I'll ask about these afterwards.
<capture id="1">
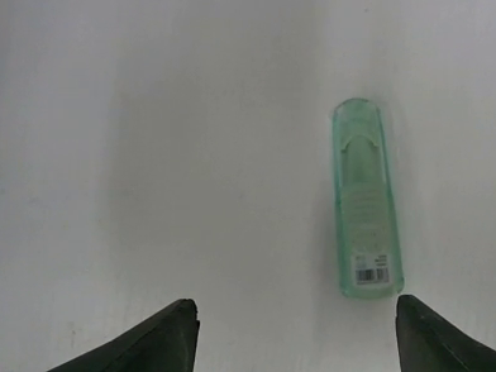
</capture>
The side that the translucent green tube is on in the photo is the right.
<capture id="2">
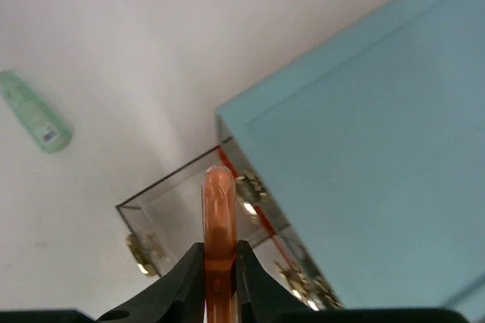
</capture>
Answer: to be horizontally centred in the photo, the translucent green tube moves right.
